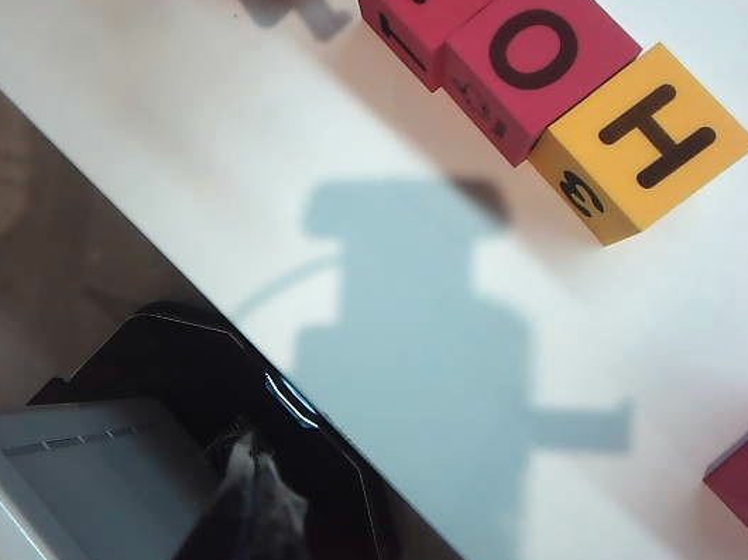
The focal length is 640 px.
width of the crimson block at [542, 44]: 0.064 meters
